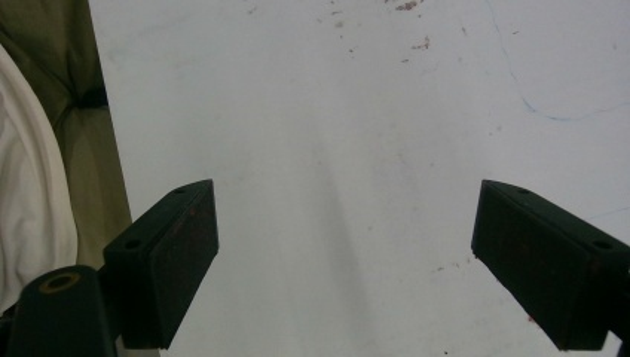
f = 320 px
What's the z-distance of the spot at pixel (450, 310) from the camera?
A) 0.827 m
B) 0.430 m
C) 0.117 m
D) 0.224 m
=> D
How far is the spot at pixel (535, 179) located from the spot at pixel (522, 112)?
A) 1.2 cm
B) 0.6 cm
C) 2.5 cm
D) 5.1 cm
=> D
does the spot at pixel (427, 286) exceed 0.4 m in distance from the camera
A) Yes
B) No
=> B
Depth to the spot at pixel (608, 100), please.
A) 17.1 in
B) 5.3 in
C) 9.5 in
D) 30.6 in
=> C
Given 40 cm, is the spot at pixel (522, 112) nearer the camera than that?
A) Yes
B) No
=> A
